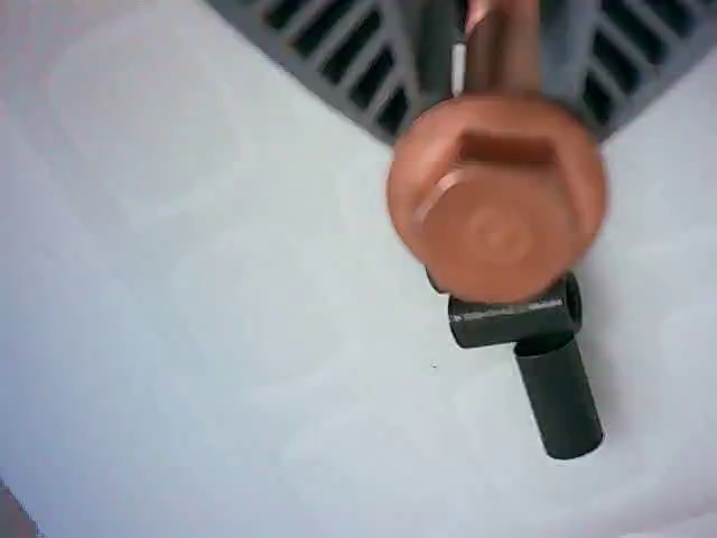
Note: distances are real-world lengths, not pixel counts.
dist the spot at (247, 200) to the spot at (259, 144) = 0.036 meters
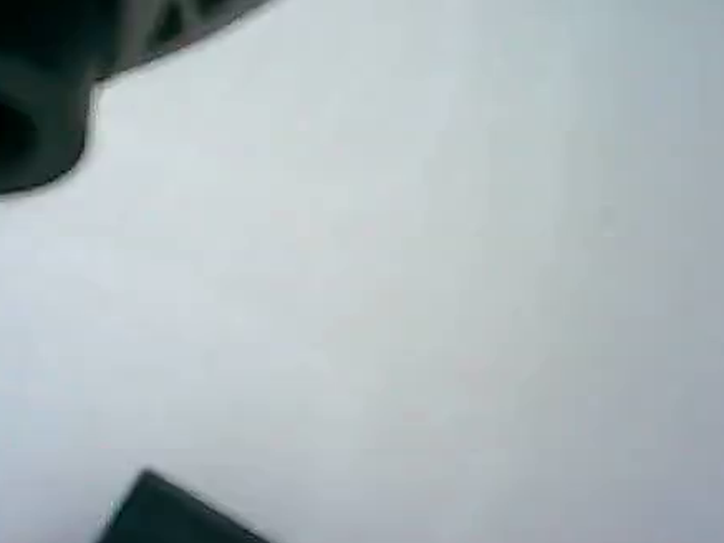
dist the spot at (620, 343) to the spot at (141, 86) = 0.152 meters
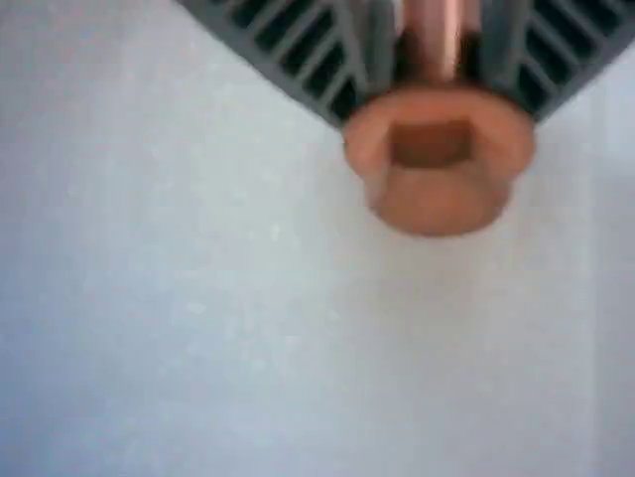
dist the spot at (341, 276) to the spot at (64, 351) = 0.102 meters
